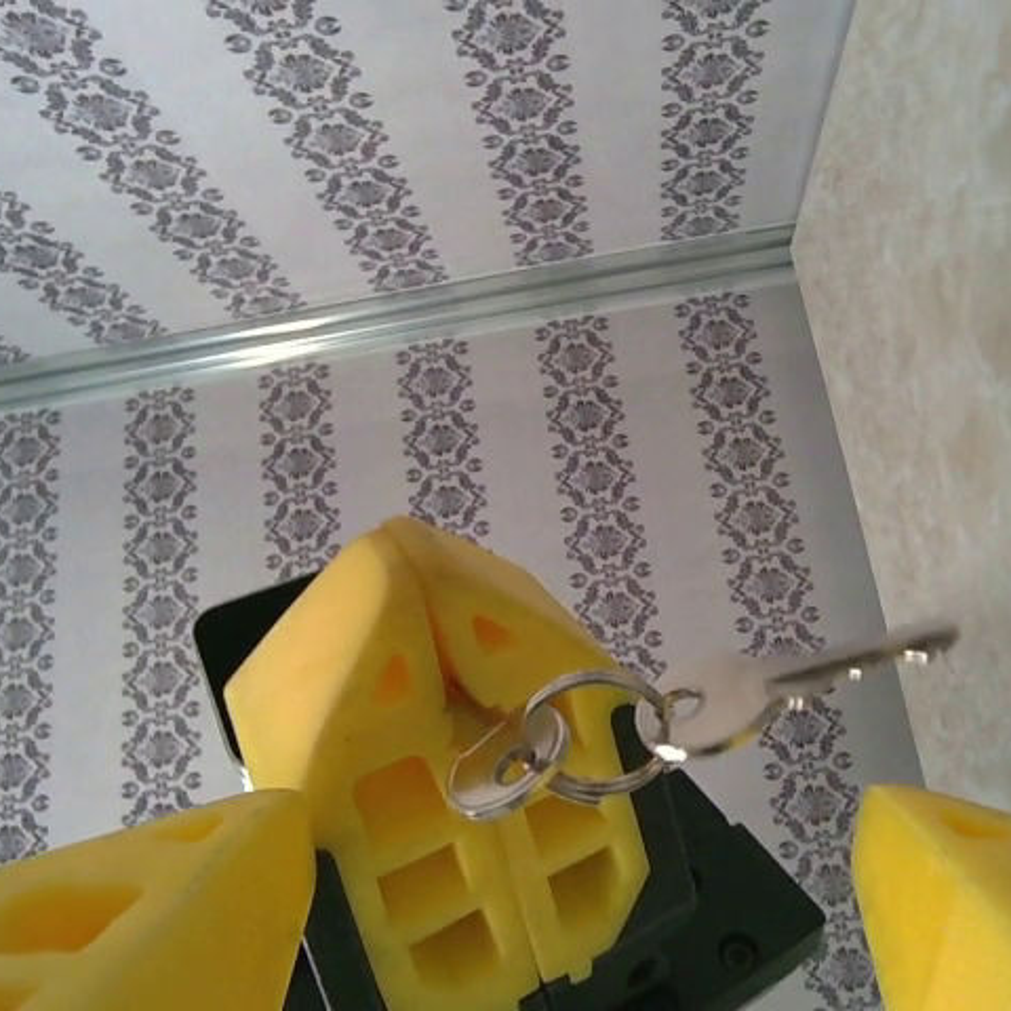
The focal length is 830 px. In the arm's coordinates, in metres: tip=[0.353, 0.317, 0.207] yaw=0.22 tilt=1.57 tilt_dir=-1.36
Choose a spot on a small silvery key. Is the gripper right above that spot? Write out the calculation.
Small silvery key: pixel (504, 759)
Going straight down, the gripper lands at: (583, 827)
Error right in the image ≈ -0.002 m
Error up in the image ≈ -0.010 m, ignoring height (the point only appears above the landing spot because of the viewpoint)
Image right, in the arm's axes = (cos(yaw), sin(yaw)) = (cos(0.22), sin(0.22)) = (0.976, 0.218)
Image up, in the arm's axes = (-sin(yaw), cos(yaw)) = (-0.218, 0.976)
Move = error right · image right + error up · image up = -0.002 · (0.976, 0.218) + (-0.010) · (-0.218, 0.976) = (0.000, -0.010) m
New position = tip + move = (0.353, 0.317) + (0.000, -0.010) = (0.353, 0.307) m
Length of the move = √(0.000² + (-0.010)²) = 0.010 m
Lined up (within 0.02 m)? 0.010 < 0.02, so yes
